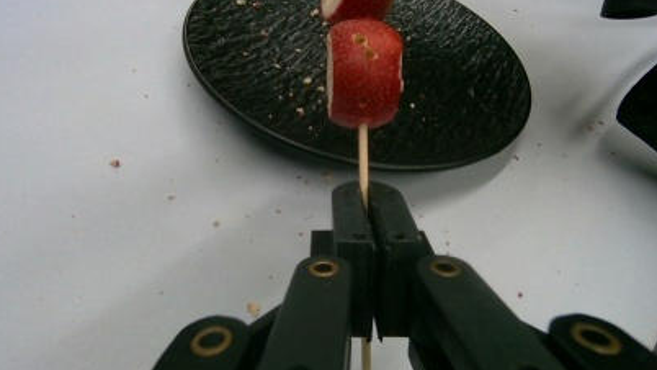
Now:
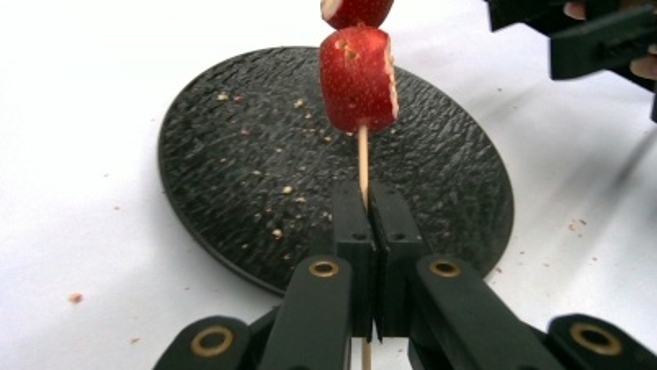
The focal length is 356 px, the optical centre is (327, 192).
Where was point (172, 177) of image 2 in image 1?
[198, 59]
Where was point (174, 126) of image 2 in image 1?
[196, 21]
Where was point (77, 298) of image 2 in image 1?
[116, 164]
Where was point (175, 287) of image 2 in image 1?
[205, 159]
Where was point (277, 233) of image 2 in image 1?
[300, 110]
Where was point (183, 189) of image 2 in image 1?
[209, 69]
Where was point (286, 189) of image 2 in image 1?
[307, 80]
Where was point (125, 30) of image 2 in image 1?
out of view
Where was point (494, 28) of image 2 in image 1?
out of view
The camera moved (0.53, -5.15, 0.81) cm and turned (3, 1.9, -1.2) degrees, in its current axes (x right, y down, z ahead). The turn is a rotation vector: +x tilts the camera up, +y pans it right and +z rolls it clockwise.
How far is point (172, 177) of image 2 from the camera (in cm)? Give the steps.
Match in image 1: (198, 59)
Lens distortion: small
Corrected for the turn = (198, 59) rotated by (-3, -1.9, 1.2) degrees = (190, 76)
Parallax in y = 76 - 177 = -101 px
Pixels from centre = 76 - 192 = -116 px
Depth = (focal length * move down - pixels from centre * move ahead) / parallax = (356 * (-5.15) - (-116) * 0.81) / (-101) = (-1833.4 - (-93.96)) / (-101) = -1739.44 / (-101) = 17.2 cm
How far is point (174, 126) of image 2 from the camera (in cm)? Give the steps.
Match in image 1: (196, 21)
Lens distortion: small
Corrected for the turn = (196, 21) rotated by (-3, -1.9, 1.2) degrees = (189, 39)
Parallax in y = 39 - 126 = -87 px
Pixels from centre = 39 - 192 = -153 px
Depth = (focal length * move down - pixels from centre * move ahead) / parallax = (356 * (-5.15) - (-153) * 0.81) / (-87) = (-1833.4 - (-123.93)) / (-87) = -1709.47 / (-87) = 19.6 cm
